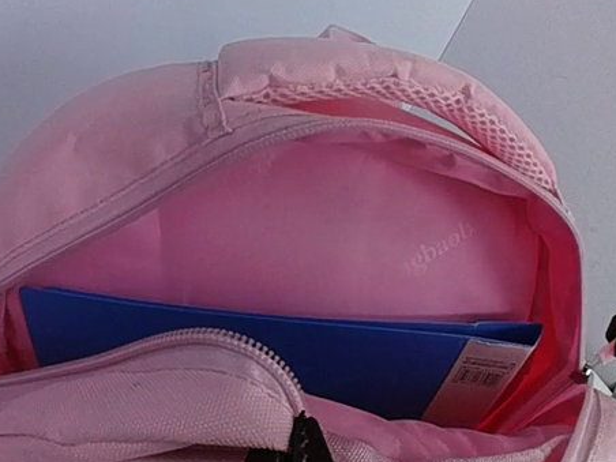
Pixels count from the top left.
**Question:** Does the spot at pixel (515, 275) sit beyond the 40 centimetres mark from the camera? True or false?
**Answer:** False

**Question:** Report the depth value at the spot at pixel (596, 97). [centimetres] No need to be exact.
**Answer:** 72 centimetres

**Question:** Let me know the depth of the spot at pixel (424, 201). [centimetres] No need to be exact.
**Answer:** 17 centimetres

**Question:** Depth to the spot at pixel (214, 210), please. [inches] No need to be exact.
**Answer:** 6 inches

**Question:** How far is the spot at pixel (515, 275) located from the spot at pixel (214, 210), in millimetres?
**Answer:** 134 millimetres

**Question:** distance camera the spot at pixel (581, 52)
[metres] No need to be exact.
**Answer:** 0.72 metres

